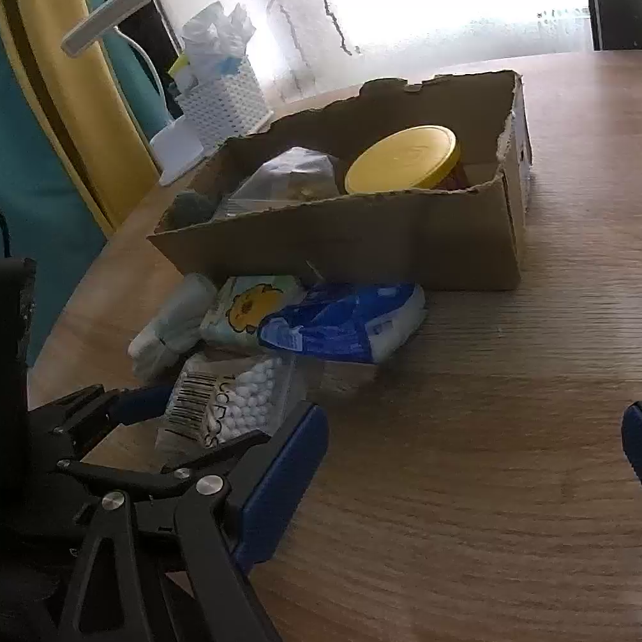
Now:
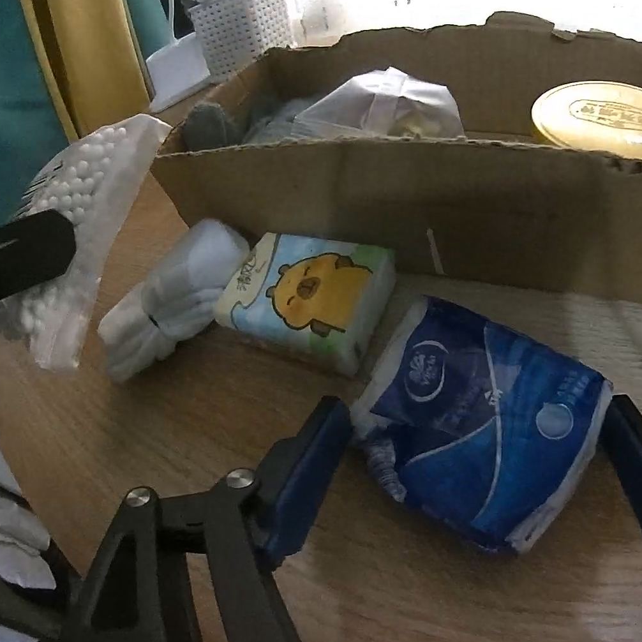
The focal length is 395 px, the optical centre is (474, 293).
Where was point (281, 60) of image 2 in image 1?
[236, 146]
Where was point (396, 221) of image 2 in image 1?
[289, 258]
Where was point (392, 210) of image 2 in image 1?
[283, 253]
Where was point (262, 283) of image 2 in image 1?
[224, 308]
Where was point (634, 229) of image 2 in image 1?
[413, 237]
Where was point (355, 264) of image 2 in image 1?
[273, 288]
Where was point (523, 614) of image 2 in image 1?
[351, 513]
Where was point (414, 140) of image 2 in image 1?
[272, 212]
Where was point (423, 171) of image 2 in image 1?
[284, 227]
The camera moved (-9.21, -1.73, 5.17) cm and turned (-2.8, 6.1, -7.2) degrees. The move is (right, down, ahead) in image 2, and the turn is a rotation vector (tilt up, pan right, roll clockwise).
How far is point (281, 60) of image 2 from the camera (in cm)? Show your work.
In image 1: (236, 146)
Lens distortion: too large to triangulate
Depth by eye ~ 19.9 cm
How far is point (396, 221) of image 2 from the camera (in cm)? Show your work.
In image 1: (289, 258)
Lens distortion: too large to triangulate
Depth by eye ~ 13.6 cm
